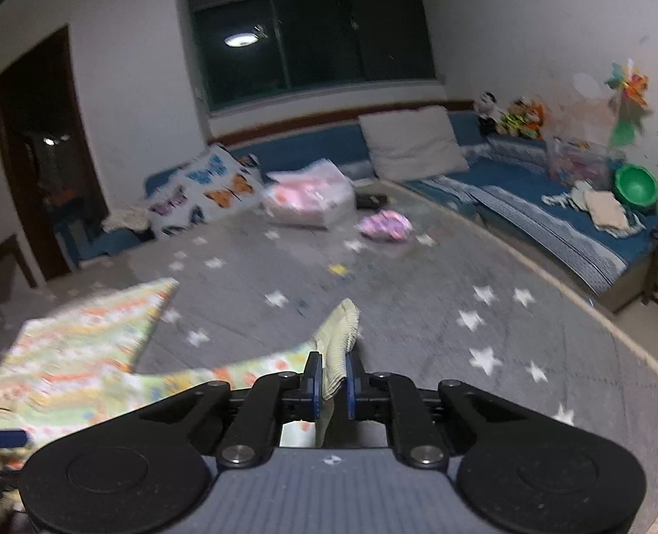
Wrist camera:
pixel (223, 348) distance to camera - 0.261 metres
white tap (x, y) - Not in frame
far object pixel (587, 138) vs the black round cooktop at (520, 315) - Not visible
